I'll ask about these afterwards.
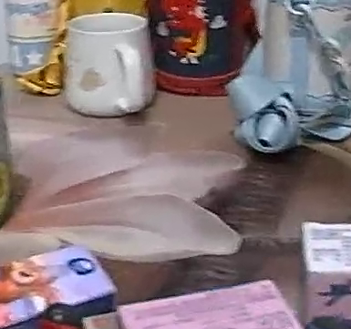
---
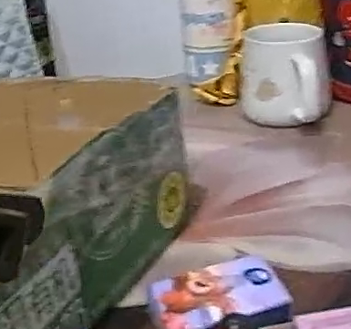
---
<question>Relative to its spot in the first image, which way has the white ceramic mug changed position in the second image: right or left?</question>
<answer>right</answer>
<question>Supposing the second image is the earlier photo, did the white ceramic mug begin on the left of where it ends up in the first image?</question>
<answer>no</answer>
